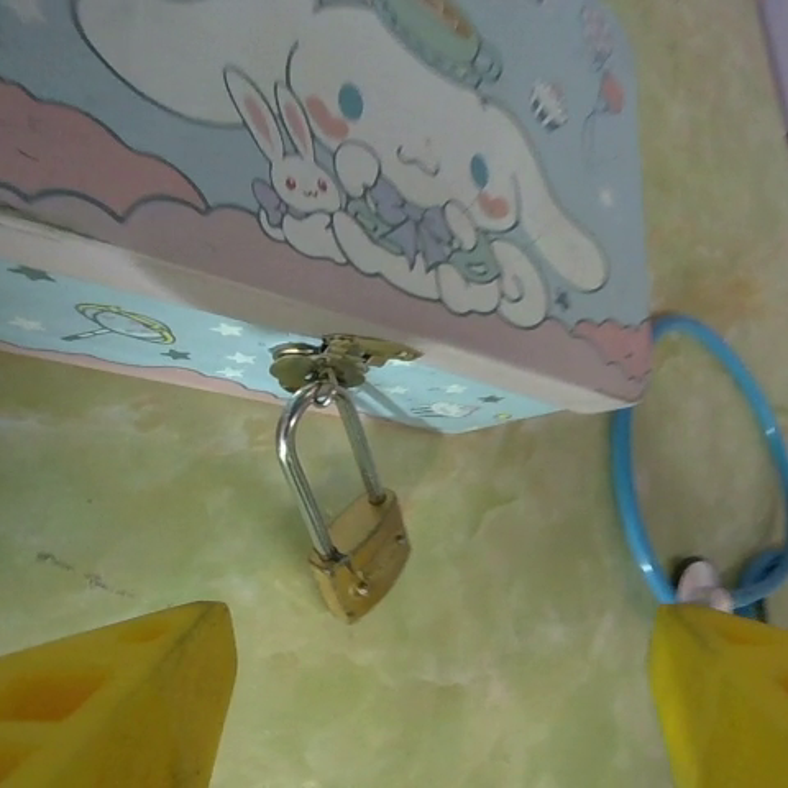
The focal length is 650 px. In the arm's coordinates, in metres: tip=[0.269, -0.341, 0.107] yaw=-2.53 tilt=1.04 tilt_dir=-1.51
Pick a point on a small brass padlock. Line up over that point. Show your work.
Small brass padlock: at (355, 558)
Going straight down, the gripper lands at: (198, 595)
Error right in the image ~ 0.032 m
Error up in the image ~ 0.009 m
Image right, in the arm's axes = (cos(yaw), sin(yaw)) = (cos(-2.53), sin(-2.53)) = (-0.819, -0.574)
Image up, in the arm's axes = (-sin(yaw), cos(yaw)) = (0.574, -0.819)
Move = error right * image right + error up * image up = 0.032 * (-0.819, -0.574) + 0.009 * (0.574, -0.819) = (-0.021, -0.026) m
Target = tip + move = (0.269, -0.341) + (-0.021, -0.026) = (0.248, -0.367) m
Distance to move = sqrt((-0.021)**2 + (-0.026)**2) = 0.033 m
Lined up before moving (within 0.02 m)? 0.033 >= 0.02, so no
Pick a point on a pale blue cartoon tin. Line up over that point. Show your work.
Pale blue cartoon tin: at (401, 164)
Going straight down, the gripper lands at: (198, 595)
Error right in the image ~ 0.000 m
Error up in the image ~ 0.084 m
Image right, in the arm's axes = (cos(yaw), sin(yaw)) = (cos(-2.53), sin(-2.53)) = (-0.819, -0.574)
Image up, in the arm's axes = (-sin(yaw), cos(yaw)) = (0.574, -0.819)
Move = error right * image right + error up * image up = 0.000 * (-0.819, -0.574) + 0.084 * (0.574, -0.819) = (0.048, -0.069) m
Target = tip + move = (0.269, -0.341) + (0.048, -0.069) = (0.317, -0.410) m
Distance to move = sqrt(0.048**2 + (-0.069)**2) = 0.084 m
Lined up before moving (within 0.02 m)? 0.084 >= 0.02, so no
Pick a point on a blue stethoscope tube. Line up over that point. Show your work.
Blue stethoscope tube: at (783, 467)
Going straight down, the gripper lands at: (198, 595)
Error right in the image ~ 0.344 m
Error up in the image ~ 0.081 m
Image right, in the arm's axes = (cos(yaw), sin(yaw)) = (cos(-2.53), sin(-2.53)) = (-0.819, -0.574)
Image up, in the arm's axes = (-sin(yaw), cos(yaw)) = (0.574, -0.819)
Move = error right * image right + error up * image up = 0.344 * (-0.819, -0.574) + 0.081 * (0.574, -0.819) = (-0.235, -0.264) m
Target = tip + move = (0.269, -0.341) + (-0.235, -0.264) = (0.034, -0.605) m
Distance to move = sqrt((-0.235)**2 + (-0.264)**2) = 0.353 m
Lined up before moving (within 0.02 m)? 0.353 >= 0.02, so no
